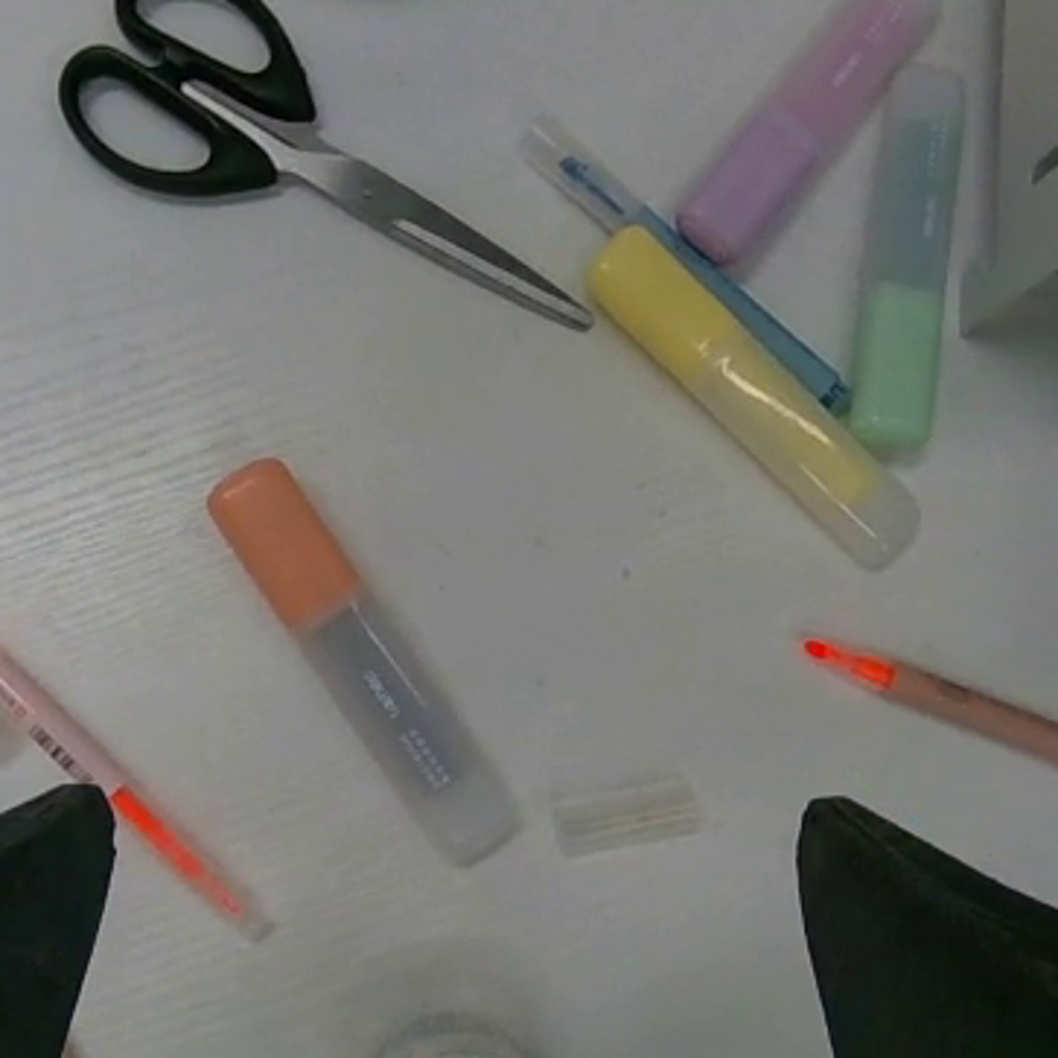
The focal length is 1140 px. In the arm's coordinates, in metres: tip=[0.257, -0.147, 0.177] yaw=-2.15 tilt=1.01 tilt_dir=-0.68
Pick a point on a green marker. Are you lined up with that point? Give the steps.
Green marker: at (919, 170)
Spot straight below the gripper: (376, 820)
Offset right in the image ≈ 0.153 m
Offset up in the image ≈ 0.188 m
Image right, in the arm's axes = (cos(yaw), sin(yaw)) = (cos(-2.15), sin(-2.15)) = (-0.547, -0.837)
Image up, in the arm's axes = (-sin(yaw), cos(yaw)) = (0.837, -0.547)
Move = offset right × image right + offset up × image up = 0.153 × (-0.547, -0.837) + 0.188 × (0.837, -0.547) = (0.074, -0.231) m
New position = tip + move = (0.257, -0.147) + (0.074, -0.231) = (0.331, -0.378) m
Length of the move = √(0.074² + (-0.231)²) = 0.243 m
Lined up (within 0.02 m)? 0.243 ≥ 0.02, so no
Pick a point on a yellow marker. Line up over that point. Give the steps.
Yellow marker: at (648, 290)
Spot straight below the gripper: (376, 820)
Offset right in the image ≈ 0.071 m
Offset up in the image ≈ 0.144 m
Image right, in the arm's axes = (cos(yaw), sin(yaw)) = (cos(-2.15), sin(-2.15)) = (-0.547, -0.837)
Image up, in the arm's axes = (-sin(yaw), cos(yaw)) = (0.837, -0.547)
Move = offset right × image right + offset up × image up = 0.071 × (-0.547, -0.837) + 0.144 × (0.837, -0.547) = (0.082, -0.138) m
New position = tip + move = (0.257, -0.147) + (0.082, -0.138) = (0.339, -0.285) m
Length of the move = √(0.082² + (-0.138)²) = 0.161 m
Lined up before the move (within 0.02 m)? 0.161 ≥ 0.02, so no
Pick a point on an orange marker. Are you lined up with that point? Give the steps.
Orange marker: at (1030, 733)
Spot straight below the gripper: (376, 820)
Offset right in the image ≈ 0.189 m
Offset up in the image ≈ 0.026 m
Image right, in the arm's axes = (cos(yaw), sin(yaw)) = (cos(-2.15), sin(-2.15)) = (-0.547, -0.837)
Image up, in the arm's axes = (-sin(yaw), cos(yaw)) = (0.837, -0.547)
Move = offset right × image right + offset up × image up = 0.189 × (-0.547, -0.837) + 0.026 × (0.837, -0.547) = (-0.082, -0.172) m
New position = tip + move = (0.257, -0.147) + (-0.082, -0.172) = (0.175, -0.319) m
Length of the move = √((-0.082)² + (-0.172)²) = 0.191 m
Lined up (within 0.02 m)? 0.191 ≥ 0.02, so no
